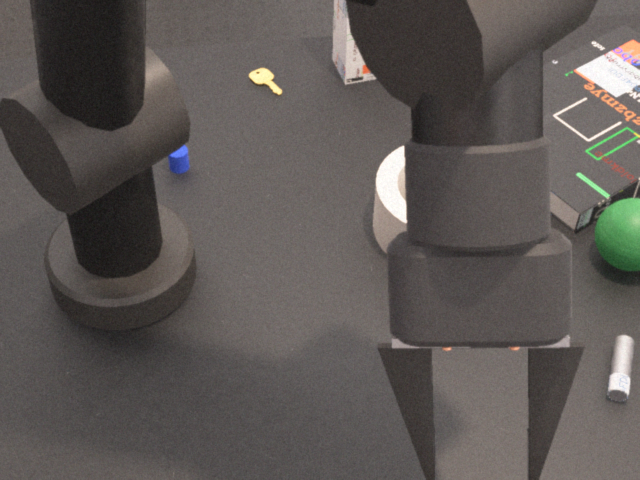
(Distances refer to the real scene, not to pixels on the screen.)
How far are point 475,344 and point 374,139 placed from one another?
0.419 m

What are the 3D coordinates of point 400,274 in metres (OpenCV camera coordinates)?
(0.041, 0.017, 0.511)

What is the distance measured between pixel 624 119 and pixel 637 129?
0.62 inches

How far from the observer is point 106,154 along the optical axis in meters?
0.641

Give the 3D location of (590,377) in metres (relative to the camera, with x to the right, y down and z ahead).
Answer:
(0.196, 0.099, 0.732)

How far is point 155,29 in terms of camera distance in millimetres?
2386

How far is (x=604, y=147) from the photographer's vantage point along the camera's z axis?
0.867m

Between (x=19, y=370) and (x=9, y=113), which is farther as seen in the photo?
(x=19, y=370)

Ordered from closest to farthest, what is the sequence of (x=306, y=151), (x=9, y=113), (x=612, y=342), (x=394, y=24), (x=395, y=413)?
(x=394, y=24)
(x=9, y=113)
(x=395, y=413)
(x=612, y=342)
(x=306, y=151)

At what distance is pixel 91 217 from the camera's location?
697 millimetres

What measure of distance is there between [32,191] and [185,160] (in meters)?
0.131

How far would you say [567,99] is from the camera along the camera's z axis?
91.1 centimetres

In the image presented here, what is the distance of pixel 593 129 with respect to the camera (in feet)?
2.898

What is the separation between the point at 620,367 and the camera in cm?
72.1

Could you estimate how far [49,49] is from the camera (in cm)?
58.8

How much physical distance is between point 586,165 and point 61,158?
0.446 meters

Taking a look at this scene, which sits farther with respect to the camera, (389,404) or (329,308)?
(329,308)
